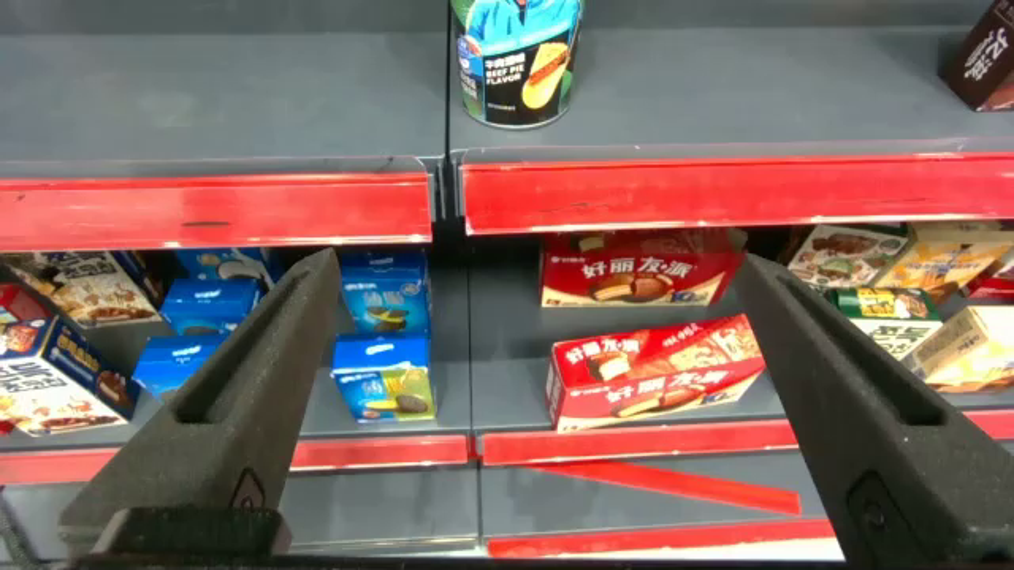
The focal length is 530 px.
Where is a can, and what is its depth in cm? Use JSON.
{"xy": [515, 34], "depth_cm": 24.9}
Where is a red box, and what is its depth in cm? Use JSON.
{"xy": [639, 374], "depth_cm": 50.7}
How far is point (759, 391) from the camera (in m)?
0.602
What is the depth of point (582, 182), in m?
0.278
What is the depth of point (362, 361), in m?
0.484
